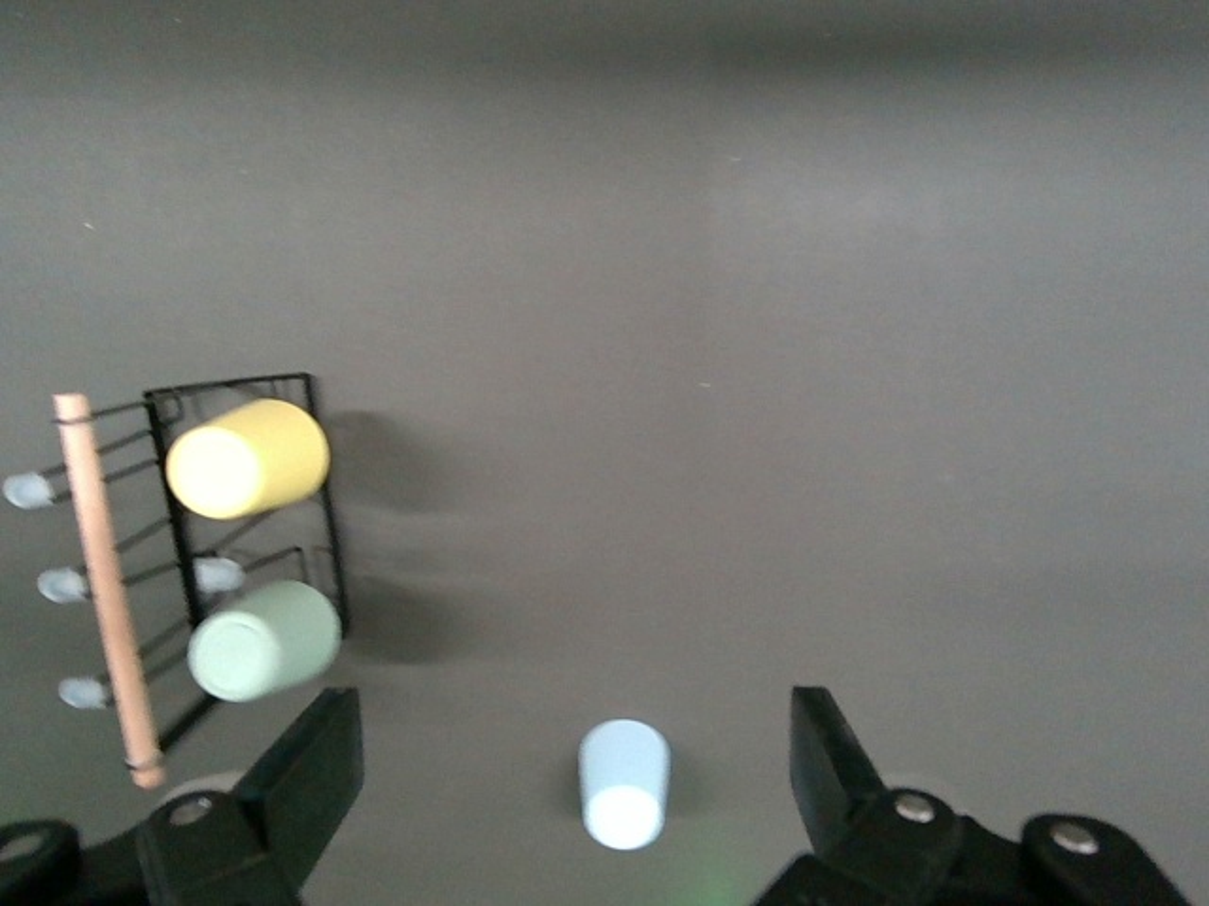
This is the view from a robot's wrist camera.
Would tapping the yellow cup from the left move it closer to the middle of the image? yes
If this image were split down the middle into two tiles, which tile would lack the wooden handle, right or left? right
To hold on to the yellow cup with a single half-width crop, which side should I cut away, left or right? right
